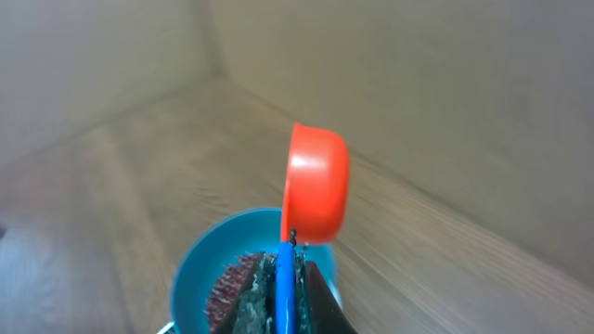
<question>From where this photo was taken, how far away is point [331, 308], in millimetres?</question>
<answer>63 millimetres</answer>
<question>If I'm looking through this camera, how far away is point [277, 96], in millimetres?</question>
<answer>744 millimetres</answer>
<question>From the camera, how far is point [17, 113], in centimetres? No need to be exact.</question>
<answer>76 centimetres</answer>
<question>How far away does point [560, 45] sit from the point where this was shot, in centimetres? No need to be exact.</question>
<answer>26 centimetres</answer>
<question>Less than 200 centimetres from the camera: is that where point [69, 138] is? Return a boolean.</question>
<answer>true</answer>
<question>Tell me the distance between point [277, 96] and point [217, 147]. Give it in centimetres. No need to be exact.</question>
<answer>20 centimetres</answer>
